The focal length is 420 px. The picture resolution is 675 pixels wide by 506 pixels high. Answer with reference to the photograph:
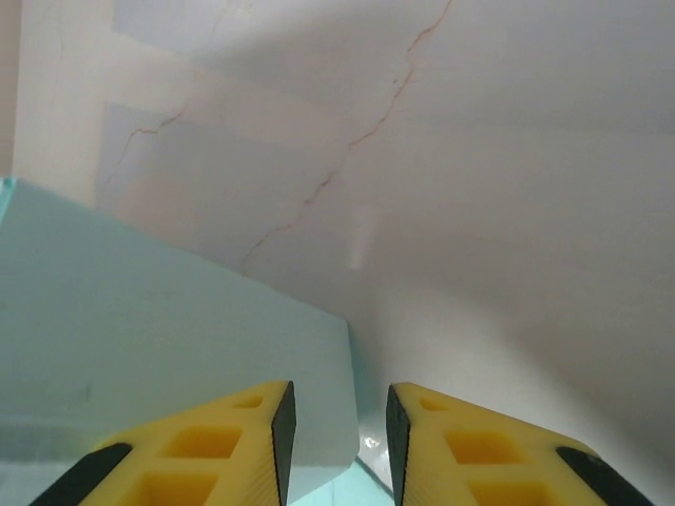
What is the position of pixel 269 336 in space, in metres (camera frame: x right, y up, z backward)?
(-0.018, -0.023, -0.114)

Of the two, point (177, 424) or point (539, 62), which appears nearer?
point (177, 424)

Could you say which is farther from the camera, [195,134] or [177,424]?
[195,134]

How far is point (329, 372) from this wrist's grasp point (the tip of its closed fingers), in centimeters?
3.2

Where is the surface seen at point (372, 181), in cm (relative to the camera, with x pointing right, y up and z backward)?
(1.2, 2.3, -13.5)

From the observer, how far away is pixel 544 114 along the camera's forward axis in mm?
100

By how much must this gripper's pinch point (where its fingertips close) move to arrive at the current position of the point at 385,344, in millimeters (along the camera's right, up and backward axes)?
(14, 5, -37)

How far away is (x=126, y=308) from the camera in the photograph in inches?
3.35

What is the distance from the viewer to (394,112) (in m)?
0.130

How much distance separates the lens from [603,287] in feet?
0.298

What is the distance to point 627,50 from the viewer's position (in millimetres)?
89

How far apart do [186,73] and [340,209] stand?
0.141m

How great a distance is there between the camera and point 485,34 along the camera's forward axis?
110mm

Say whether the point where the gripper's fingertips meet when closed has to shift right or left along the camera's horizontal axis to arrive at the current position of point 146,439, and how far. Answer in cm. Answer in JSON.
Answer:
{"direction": "left", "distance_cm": 3.1}

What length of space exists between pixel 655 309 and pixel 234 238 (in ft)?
0.506

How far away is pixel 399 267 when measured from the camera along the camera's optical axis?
0.420 feet

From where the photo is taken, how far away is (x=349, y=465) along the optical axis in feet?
0.396

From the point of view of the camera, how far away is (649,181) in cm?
8.5

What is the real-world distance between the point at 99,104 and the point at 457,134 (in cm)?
30.9

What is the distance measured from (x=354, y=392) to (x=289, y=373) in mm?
30

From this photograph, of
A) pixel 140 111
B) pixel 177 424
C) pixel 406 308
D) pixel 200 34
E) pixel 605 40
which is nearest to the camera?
pixel 177 424

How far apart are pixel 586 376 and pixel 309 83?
0.429 ft

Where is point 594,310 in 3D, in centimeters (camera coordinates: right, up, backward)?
(5.8, -1.3, -9.2)

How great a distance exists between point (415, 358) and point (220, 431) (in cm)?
6.8

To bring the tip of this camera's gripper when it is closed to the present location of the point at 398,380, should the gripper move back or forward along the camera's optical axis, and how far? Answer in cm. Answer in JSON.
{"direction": "forward", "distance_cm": 3.4}

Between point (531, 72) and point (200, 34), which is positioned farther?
point (200, 34)

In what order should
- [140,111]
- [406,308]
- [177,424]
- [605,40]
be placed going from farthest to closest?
1. [140,111]
2. [406,308]
3. [605,40]
4. [177,424]
